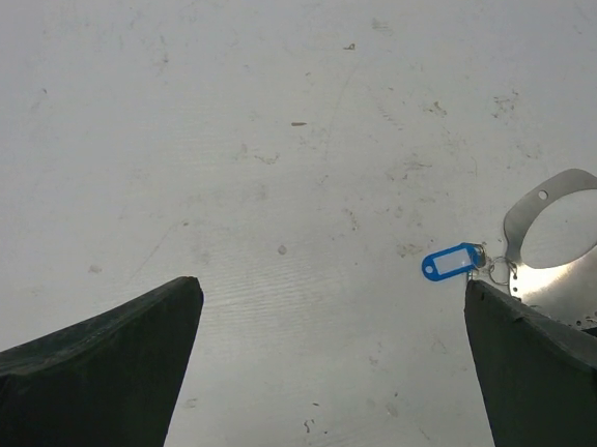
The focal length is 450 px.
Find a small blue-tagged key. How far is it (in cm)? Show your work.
Location: (454, 261)
Edge pixels: (422, 272), (479, 252)
Size in the image = √((479 − 422)² + (272 − 252)²) = 60 px
Real size ≈ 5.2 cm
Distance from the camera = focal length × real size / size in the image = 450 × 5.2 / 60 = 39.0 cm
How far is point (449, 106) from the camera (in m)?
0.40
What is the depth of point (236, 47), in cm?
39.0
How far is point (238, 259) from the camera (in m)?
0.34
